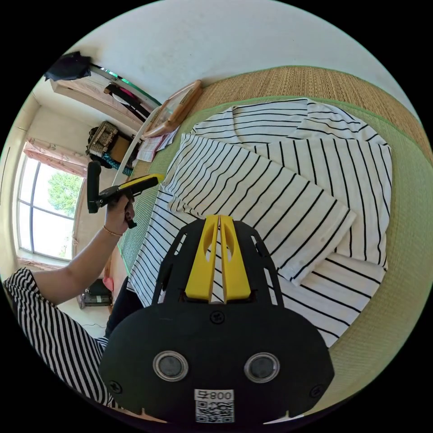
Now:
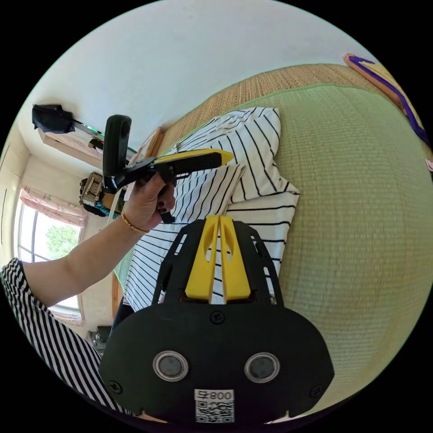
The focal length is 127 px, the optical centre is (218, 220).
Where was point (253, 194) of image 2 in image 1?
[357, 255]
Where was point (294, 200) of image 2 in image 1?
[381, 278]
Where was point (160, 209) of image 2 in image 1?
moved
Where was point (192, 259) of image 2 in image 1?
on the gripper
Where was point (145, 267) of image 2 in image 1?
hidden
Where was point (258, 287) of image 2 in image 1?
on the gripper
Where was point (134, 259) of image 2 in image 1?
[146, 244]
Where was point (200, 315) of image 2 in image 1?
on the gripper
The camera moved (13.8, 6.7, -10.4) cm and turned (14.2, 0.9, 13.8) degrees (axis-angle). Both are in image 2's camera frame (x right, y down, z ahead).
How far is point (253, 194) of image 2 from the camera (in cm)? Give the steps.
Same point in image 1: (357, 255)
Lens distortion: too large to triangulate
Depth ≈ 19.9 cm
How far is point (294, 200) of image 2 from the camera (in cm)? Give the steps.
Same point in image 1: (381, 278)
Lens distortion: too large to triangulate
Depth ≈ 15.8 cm
